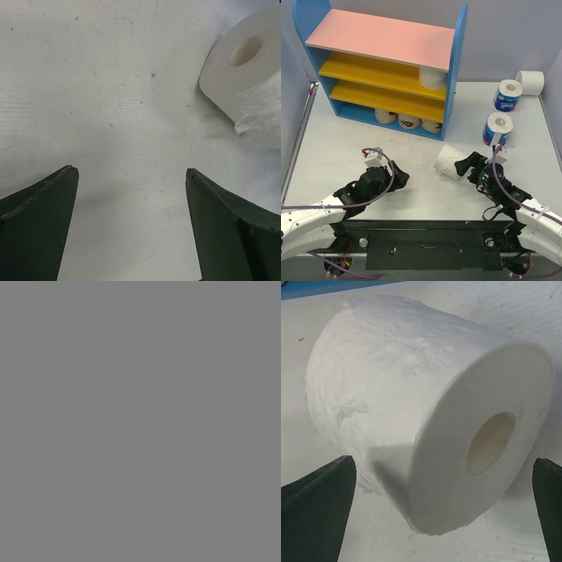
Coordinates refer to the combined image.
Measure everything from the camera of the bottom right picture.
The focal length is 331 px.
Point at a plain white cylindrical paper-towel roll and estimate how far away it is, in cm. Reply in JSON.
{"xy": [434, 408], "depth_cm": 12.8}
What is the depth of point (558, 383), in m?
0.209
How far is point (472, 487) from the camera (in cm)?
17.2
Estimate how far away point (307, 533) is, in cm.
9.8
